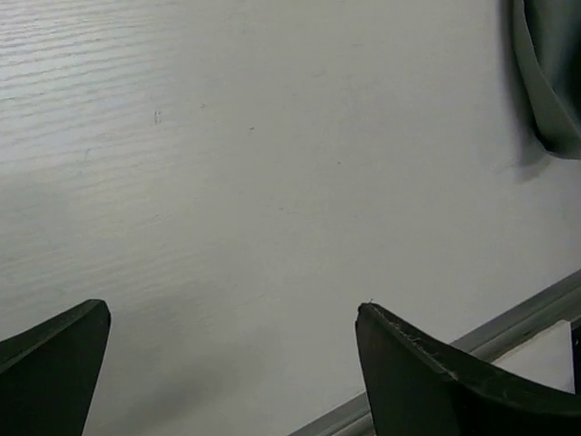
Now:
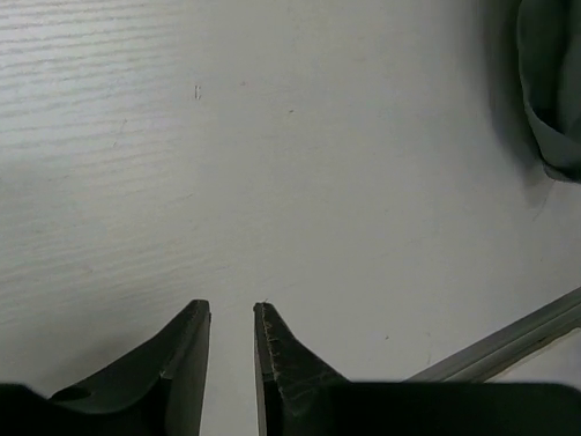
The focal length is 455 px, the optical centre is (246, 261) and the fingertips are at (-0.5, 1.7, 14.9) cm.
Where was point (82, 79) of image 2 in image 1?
[44, 114]
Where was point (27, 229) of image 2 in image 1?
out of view
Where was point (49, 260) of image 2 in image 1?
[22, 286]
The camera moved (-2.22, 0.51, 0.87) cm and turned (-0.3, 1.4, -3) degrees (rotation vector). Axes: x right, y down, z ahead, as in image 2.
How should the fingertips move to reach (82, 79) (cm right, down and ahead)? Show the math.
Match in image 1: (44, 114)
Lens distortion: small
Corrected for the turn = (44, 114) rotated by (0.3, -1.4, 3) degrees = (38, 99)
Parallax in x = 38 − 82 = -44 px
Pixels from centre = 38 − 246 = -208 px
Depth = (focal length × move right − pixels from centre × move ahead) ÷ parallax = (455 × (-2.22) − (-208) × 0.87) ÷ (-44) = (-1010.1 − (-180.96)) ÷ (-44) = -829.14 ÷ (-44) = 18.8 cm
Right of the camera = (x − centre x) × depth ÷ focal length = (82 − 246) × 18.8 ÷ 455 = -6.8 cm
Down from the camera = (y − centre y) × depth ÷ focal length = (79 − 261) × 18.8 ÷ 455 = -7.5 cm
Offset = (right, down, depth) − fingertips = (-6.8, -7.5, 18.8) − (-0.5, 1.7, 14.9) = (-6.3, -9.2, 3.9) cm
Is that point where the fingertips would close? no
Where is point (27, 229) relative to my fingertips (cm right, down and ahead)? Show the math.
Match in image 1: out of view, so can't triangulate
Estimated depth ≈ 18.8 cm
Right of the camera = (x − centre x) × depth ÷ focal length = (27 − 246) × 18.8 ÷ 455 = -9.0 cm
Down from the camera = (y − centre y) × depth ÷ focal length = (229 − 261) × 18.8 ÷ 455 = -1.3 cm
Offset = (right, down, depth) − fingertips = (-9.0, -1.3, 18.8) − (-0.5, 1.7, 14.9) = (-8.5, -3.0, 3.9) cm
Is that point where the fingertips would close? no
